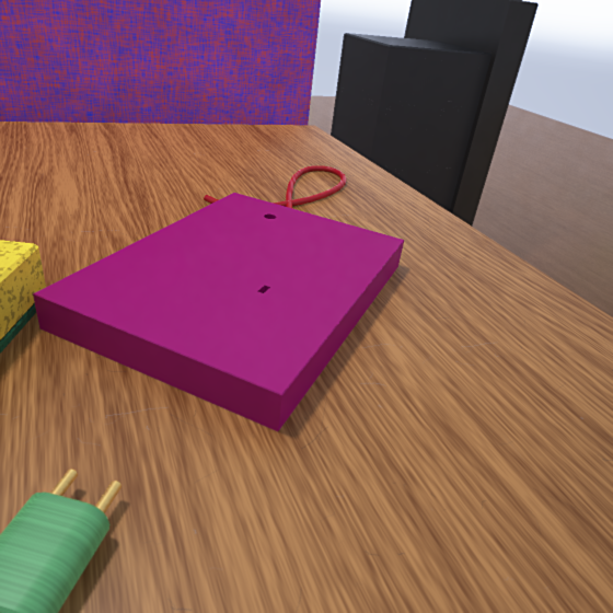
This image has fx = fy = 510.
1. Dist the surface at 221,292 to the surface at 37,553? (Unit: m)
0.17
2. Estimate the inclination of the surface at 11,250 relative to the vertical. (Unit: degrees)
90
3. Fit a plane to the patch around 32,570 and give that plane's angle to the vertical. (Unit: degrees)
89
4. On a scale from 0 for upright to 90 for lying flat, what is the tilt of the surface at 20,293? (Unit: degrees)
0
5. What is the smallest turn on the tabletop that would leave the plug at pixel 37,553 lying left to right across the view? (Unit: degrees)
78
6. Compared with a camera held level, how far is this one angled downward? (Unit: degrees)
32
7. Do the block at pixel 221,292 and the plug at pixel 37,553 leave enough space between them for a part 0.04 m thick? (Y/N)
Y.
